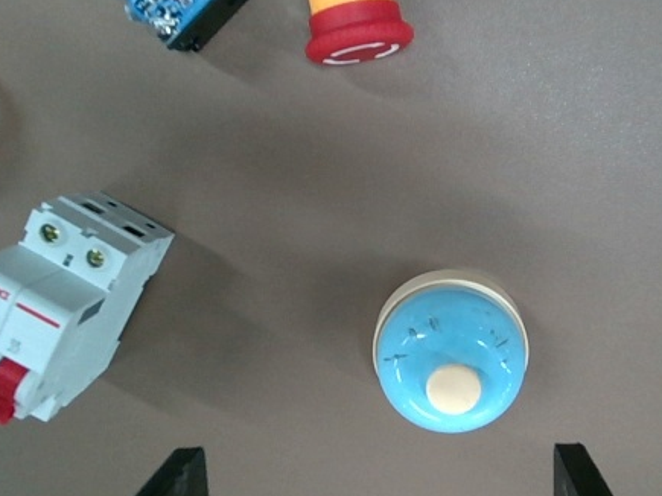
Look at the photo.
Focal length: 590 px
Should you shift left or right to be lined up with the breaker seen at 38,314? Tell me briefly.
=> Left.
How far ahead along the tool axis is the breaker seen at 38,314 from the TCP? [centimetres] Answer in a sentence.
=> It's 2.8 centimeters.
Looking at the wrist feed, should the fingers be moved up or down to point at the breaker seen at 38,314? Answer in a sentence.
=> Shift up, then it points at the breaker seen at 38,314.
